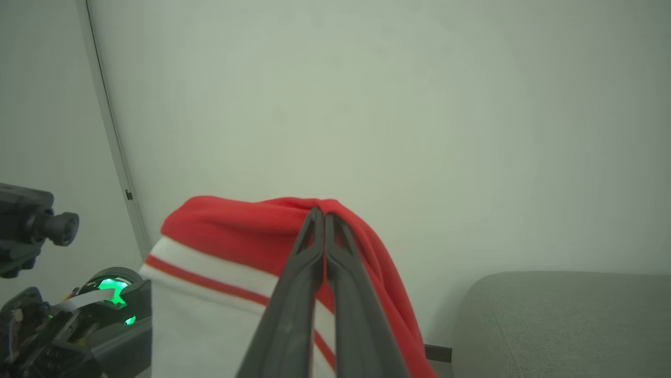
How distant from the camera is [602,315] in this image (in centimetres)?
36.5

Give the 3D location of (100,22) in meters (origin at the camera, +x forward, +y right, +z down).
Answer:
(0.703, -0.689, -0.543)

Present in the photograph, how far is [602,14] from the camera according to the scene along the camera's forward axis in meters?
0.384

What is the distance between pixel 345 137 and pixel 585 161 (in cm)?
46.0

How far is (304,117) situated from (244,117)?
0.568 ft

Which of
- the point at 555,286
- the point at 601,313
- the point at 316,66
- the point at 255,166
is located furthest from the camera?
the point at 255,166

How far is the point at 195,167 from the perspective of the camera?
0.756 metres

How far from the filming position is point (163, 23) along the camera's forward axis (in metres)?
0.654

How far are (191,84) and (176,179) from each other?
28.8 centimetres

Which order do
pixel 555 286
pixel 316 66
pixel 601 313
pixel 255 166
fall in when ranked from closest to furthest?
pixel 601 313
pixel 555 286
pixel 316 66
pixel 255 166

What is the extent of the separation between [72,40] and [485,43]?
1.019m

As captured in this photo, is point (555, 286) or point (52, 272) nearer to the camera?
point (555, 286)

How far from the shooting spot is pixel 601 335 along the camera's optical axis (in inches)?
12.99

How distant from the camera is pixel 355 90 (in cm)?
55.3

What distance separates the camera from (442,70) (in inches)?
19.25

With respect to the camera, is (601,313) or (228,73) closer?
(601,313)

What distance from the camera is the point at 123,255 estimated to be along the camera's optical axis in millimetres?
833

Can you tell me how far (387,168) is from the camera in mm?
577

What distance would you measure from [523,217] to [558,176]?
9.7 cm

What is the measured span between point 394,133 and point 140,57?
74.6cm

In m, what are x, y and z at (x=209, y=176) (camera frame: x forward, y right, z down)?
(0.748, -0.372, -0.094)

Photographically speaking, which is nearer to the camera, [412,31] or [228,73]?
[412,31]

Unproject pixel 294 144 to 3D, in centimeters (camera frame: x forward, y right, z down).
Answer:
(63.5, -10.2, -15.8)
